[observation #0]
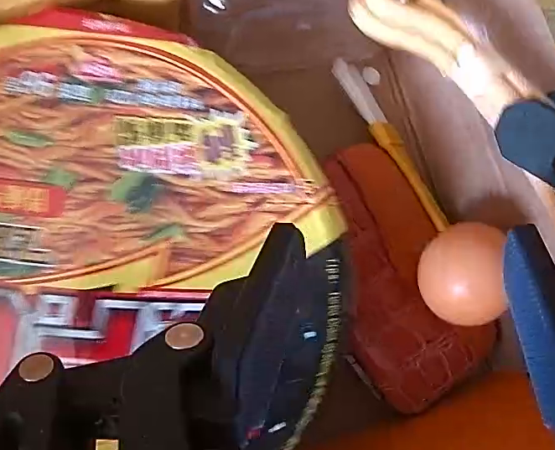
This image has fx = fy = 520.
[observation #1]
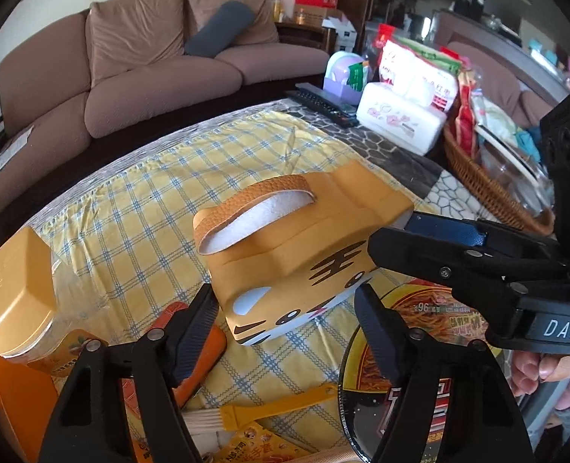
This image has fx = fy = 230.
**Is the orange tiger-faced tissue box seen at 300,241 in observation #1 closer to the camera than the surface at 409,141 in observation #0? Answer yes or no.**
yes

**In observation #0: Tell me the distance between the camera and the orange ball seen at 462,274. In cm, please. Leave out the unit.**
17

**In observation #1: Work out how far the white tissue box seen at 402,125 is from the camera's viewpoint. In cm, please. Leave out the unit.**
35

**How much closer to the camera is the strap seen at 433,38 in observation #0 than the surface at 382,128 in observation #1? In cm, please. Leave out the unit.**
25

